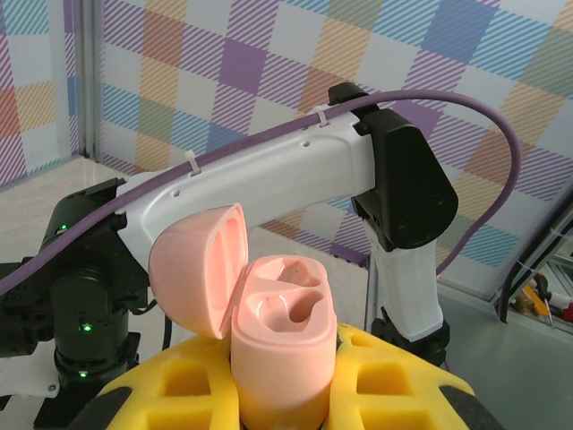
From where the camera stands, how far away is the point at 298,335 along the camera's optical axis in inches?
2.40

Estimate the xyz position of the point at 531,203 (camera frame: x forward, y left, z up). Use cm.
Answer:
(68.9, -49.5, 2.4)

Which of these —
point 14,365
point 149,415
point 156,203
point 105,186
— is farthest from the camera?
point 14,365

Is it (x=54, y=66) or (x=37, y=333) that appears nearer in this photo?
(x=37, y=333)

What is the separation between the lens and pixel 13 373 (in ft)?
1.015

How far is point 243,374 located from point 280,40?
70.1 centimetres

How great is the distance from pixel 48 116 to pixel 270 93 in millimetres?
471

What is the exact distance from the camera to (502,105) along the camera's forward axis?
2.042 ft

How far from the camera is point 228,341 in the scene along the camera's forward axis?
0.078 m

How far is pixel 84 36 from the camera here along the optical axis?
28.38 inches

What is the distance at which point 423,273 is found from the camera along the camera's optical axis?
363 millimetres

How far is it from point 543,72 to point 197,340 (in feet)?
2.416

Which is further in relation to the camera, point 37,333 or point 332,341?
point 37,333

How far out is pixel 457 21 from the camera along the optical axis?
0.581m

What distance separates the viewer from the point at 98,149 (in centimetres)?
87.1

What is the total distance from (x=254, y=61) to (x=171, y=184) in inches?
21.40

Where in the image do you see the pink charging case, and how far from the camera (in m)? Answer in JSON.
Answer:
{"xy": [279, 345], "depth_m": 0.058}

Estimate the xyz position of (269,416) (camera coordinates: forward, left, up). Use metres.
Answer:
(0.063, 0.002, -0.036)
